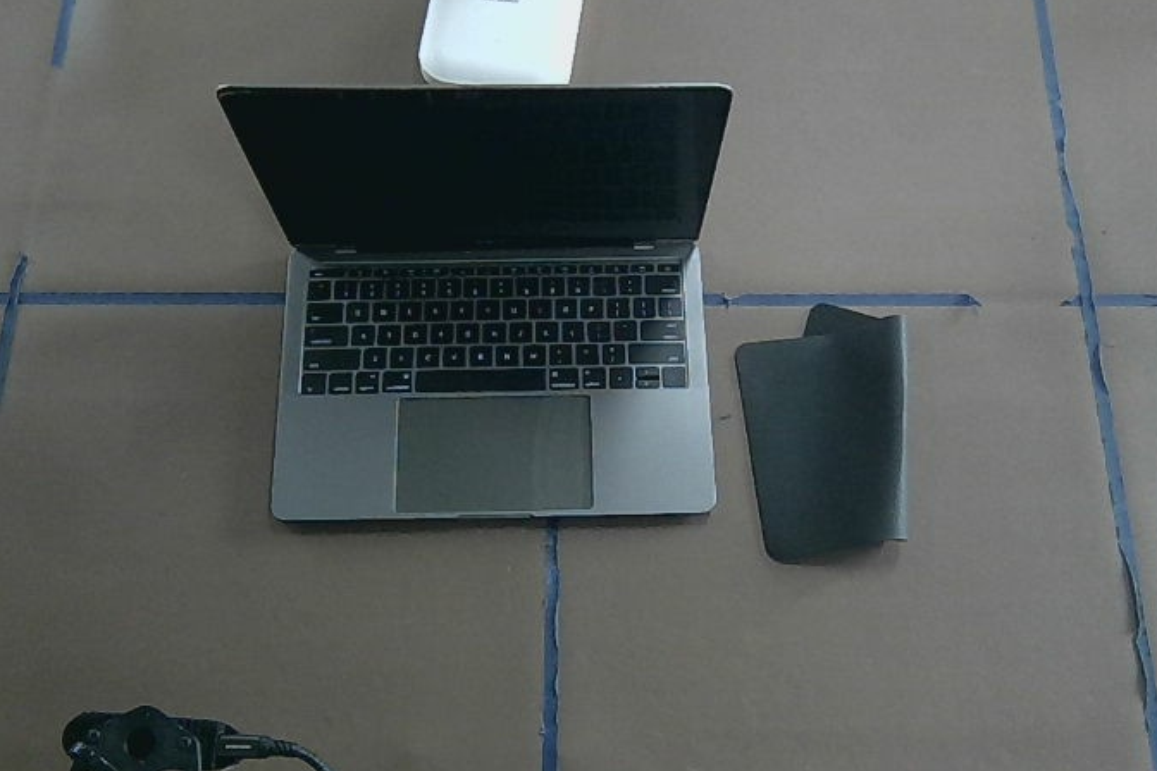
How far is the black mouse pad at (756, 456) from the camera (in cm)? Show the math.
True size ≈ 16.2 cm
Edge pixels: (736, 350), (775, 561)
Apparent size = √((775 − 736)² + (561 − 350)²) = 215 px
Focal length ≈ 1200 px
Depth = focal length × true size ÷ apparent size = 1200 × 16.2 ÷ 215 = 90.4 cm
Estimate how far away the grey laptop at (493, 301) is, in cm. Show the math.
True size ≈ 31.1 cm
Edge pixels: (283, 301), (703, 301)
Apparent size = 703 − 283 = 420 px
Depth = focal length × true size ÷ apparent size = 1200 × 31.1 ÷ 420 = 88.9 cm
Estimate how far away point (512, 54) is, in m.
0.945
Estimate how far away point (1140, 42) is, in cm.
98.3
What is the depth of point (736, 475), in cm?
85.3
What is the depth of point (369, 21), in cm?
98.4
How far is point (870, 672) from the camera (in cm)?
80.0
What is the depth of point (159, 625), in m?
0.811
